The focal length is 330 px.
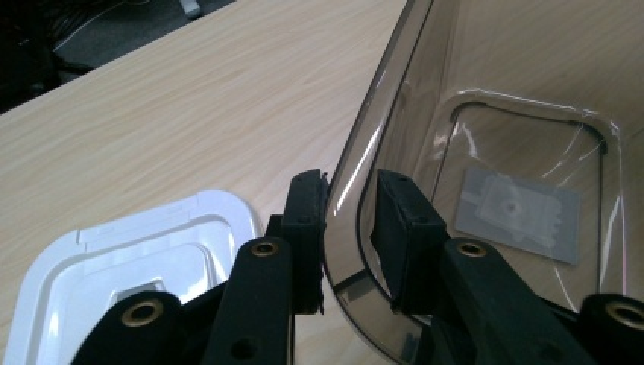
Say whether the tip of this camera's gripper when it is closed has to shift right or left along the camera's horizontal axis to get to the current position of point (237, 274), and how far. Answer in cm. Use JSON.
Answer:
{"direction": "left", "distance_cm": 2.6}

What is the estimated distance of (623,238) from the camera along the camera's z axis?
0.200m

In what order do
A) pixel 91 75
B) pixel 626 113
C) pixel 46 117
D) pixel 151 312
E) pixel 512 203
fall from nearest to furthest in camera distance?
pixel 151 312
pixel 512 203
pixel 626 113
pixel 46 117
pixel 91 75

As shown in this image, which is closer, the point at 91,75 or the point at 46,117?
the point at 46,117

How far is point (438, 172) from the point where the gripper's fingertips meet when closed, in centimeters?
14.6

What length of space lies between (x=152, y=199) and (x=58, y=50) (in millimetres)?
1720

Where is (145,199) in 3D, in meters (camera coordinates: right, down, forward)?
(-0.140, 0.014, 0.260)

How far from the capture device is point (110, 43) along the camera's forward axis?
145.6cm

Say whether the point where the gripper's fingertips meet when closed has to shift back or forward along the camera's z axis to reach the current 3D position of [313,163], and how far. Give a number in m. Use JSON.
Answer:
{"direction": "forward", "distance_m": 0.145}

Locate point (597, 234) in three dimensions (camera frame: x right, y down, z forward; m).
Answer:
(0.171, 0.032, 0.203)

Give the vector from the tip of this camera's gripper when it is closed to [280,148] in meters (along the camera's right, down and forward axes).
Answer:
(-0.044, -0.030, 0.156)

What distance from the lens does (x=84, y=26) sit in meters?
1.551

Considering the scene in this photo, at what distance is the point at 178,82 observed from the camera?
32.4 cm

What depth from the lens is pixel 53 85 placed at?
1342 millimetres

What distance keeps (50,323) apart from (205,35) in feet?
0.966

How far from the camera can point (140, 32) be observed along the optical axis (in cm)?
146.6

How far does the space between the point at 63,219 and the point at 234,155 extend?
0.145m

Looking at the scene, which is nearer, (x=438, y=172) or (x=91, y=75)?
(x=438, y=172)

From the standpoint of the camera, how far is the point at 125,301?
0.200 feet

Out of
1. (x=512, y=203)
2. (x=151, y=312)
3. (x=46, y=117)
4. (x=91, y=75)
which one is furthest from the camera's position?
(x=91, y=75)

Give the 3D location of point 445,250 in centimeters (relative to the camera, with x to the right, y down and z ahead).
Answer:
(2.6, 1.4, 7.0)

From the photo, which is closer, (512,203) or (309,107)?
(512,203)

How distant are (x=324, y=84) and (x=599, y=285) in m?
0.242

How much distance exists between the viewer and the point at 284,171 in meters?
0.257

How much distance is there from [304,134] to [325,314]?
0.140 meters

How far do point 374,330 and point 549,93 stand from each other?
0.273 meters

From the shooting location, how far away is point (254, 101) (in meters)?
0.298
